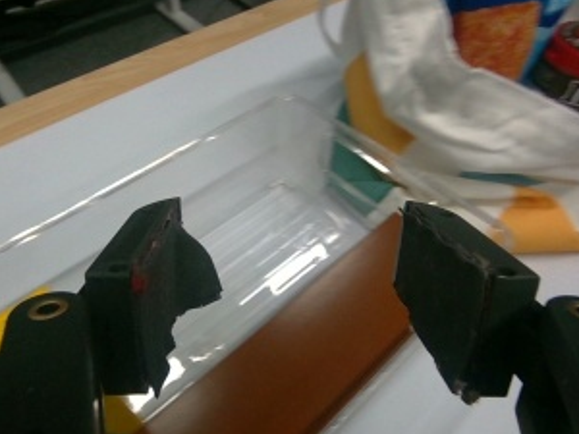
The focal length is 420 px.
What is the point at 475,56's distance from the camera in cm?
31.7

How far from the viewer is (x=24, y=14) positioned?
1.731 m

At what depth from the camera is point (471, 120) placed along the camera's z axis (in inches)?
9.40

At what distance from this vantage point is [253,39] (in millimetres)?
468

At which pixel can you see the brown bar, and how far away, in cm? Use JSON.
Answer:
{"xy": [298, 365], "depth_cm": 17.7}

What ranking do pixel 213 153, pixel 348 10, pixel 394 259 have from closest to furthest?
pixel 394 259, pixel 348 10, pixel 213 153

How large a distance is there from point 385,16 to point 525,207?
0.152m

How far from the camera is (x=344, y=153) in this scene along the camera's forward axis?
311 mm

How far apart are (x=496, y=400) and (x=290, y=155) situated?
0.716 ft

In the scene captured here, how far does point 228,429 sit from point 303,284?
12.4 cm

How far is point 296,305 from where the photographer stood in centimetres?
19.5

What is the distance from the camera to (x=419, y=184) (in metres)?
0.278

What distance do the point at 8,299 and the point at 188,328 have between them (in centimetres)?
9.8

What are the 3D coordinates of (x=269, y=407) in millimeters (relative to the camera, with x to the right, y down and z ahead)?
(-8, 76, 165)

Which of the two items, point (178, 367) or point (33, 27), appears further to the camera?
point (33, 27)

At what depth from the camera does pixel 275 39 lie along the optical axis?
0.469m

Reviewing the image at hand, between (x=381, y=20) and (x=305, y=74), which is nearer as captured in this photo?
(x=381, y=20)

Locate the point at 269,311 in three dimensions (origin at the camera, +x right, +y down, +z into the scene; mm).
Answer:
(-13, 58, 258)
